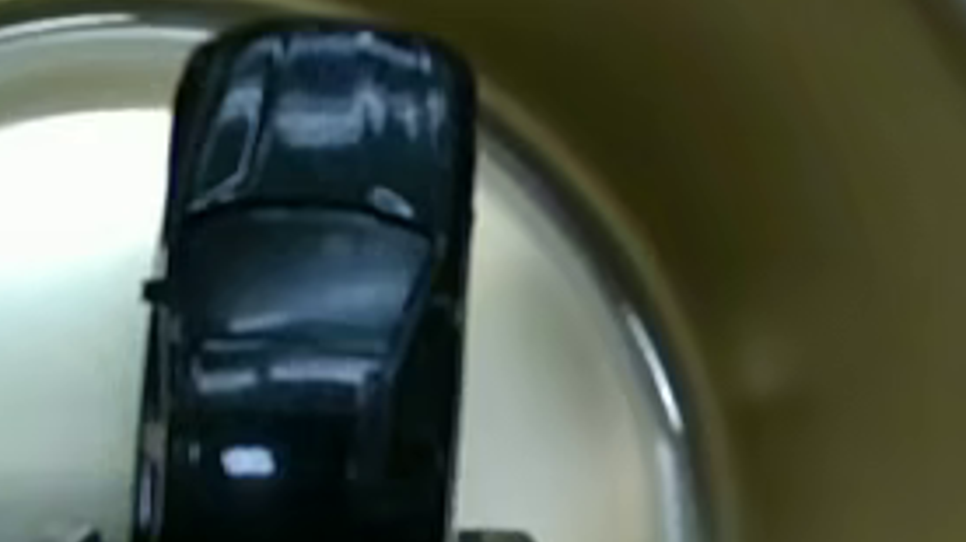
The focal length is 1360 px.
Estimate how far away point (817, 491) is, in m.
0.138
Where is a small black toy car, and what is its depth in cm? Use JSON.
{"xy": [309, 323], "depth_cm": 10.6}
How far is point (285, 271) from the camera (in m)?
0.107
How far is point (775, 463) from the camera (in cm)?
14.4
